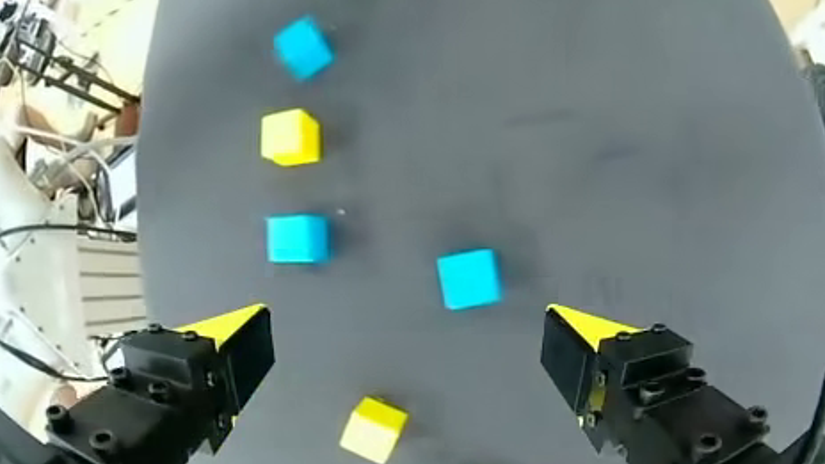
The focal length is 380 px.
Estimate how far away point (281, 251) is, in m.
0.228
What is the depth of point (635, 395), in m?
0.055
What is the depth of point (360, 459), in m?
0.219
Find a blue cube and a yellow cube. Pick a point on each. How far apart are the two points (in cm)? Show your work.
Blue cube: pixel (470, 276), depth ≈ 20.6 cm
Yellow cube: pixel (376, 424), depth ≈ 19.6 cm
Gap in the image plane ≈ 11.2 cm
Depth gap = 20.6 - 19.6 = 1.0 cm
Straight-line distance = √(gap in the image plane² + depth gap²) = √(11.2² + 1.0²) = 11.2 cm
